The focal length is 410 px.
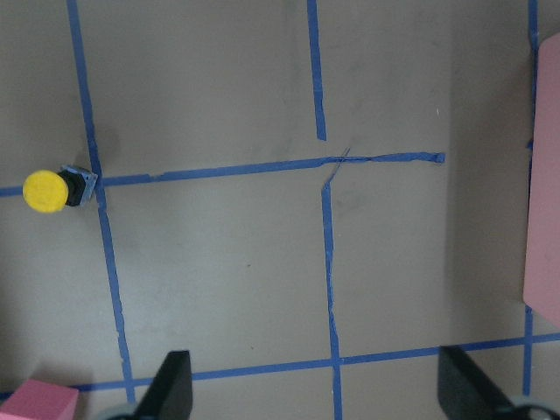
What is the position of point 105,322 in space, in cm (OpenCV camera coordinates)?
(-19.8, 12.5, 45.8)

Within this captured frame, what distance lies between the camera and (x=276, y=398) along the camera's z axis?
1.583ft

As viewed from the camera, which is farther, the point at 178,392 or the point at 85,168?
the point at 85,168

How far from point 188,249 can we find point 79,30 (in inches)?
9.86

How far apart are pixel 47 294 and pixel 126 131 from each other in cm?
20.2

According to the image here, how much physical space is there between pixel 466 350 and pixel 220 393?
298mm

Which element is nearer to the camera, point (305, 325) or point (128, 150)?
point (128, 150)

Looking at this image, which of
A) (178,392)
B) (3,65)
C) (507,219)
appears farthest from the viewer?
(507,219)

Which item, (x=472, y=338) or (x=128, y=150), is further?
(x=472, y=338)

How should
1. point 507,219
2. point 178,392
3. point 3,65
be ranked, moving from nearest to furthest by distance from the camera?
1. point 178,392
2. point 3,65
3. point 507,219

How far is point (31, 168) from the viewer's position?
42.7cm

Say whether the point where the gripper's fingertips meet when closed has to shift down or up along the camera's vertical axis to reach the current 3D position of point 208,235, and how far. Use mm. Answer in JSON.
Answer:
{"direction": "up", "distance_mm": 31}

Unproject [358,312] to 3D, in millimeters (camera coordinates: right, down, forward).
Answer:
(89, 117, 470)

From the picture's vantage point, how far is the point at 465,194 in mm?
454

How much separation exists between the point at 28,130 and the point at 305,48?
301mm

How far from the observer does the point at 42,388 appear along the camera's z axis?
0.452 m

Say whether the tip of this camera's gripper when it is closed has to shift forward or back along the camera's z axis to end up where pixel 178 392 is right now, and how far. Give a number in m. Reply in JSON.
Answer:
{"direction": "back", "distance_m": 0.032}

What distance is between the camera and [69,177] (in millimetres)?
388

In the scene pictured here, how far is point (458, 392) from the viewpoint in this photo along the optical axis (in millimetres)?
129

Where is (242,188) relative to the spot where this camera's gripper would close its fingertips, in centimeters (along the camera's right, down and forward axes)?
(-5.4, -8.3, 28.1)

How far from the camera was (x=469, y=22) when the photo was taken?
425mm

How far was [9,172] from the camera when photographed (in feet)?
1.401

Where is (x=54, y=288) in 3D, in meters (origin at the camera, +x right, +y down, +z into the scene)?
(-0.251, 0.085, 0.449)

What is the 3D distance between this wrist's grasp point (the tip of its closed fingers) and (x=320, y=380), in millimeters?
353

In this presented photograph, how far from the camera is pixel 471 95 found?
43.7cm

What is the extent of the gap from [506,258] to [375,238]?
0.511 ft

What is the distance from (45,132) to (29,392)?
282 millimetres
